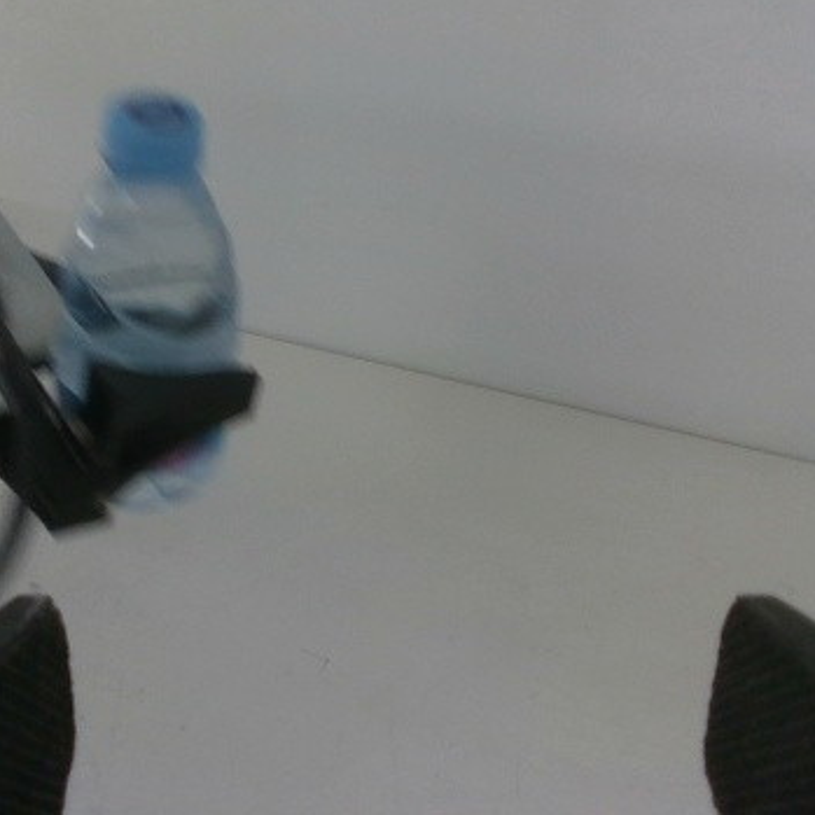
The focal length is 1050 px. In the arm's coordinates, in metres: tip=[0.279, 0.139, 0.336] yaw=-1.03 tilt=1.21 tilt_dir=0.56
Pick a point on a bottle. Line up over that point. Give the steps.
Bottle: at (155, 279)
Where the gripper would land: below the picture
Error right in the picture ≈ -0.066 m
Error up in the picture ≈ 0.198 m
Picture right, in the arm's axes = (cos(yaw), sin(yaw)) = (cos(-1.03), sin(-1.03)) = (0.515, -0.857)
Picture up, in the arm's axes = (-sin(yaw), cos(yaw)) = (0.857, 0.515)
Move = error right * picture right + error up * picture up = -0.066 * (0.515, -0.857) + 0.198 * (0.857, 0.515) = (0.136, 0.159) m
New position = tip + move = (0.279, 0.139) + (0.136, 0.159) = (0.415, 0.298) m
Length of the move = sqrt(0.136^2 + 0.159^2) = 0.209 m
Lined up to begin with (within 0.02 m)? 0.209 >= 0.02, so no
